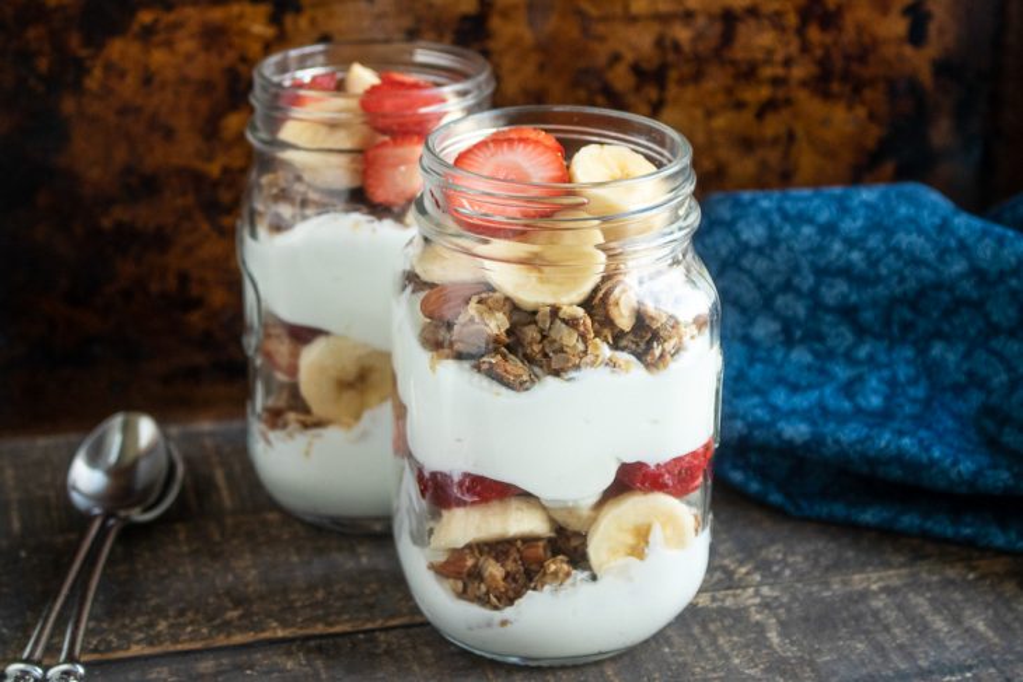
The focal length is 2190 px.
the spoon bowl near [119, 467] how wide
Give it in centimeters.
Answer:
~3.2 cm.
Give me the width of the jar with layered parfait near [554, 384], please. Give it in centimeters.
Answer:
~7.5 cm.
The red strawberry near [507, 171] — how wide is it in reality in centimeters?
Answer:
~2.9 cm.
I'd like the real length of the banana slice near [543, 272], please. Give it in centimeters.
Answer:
~2.7 cm.
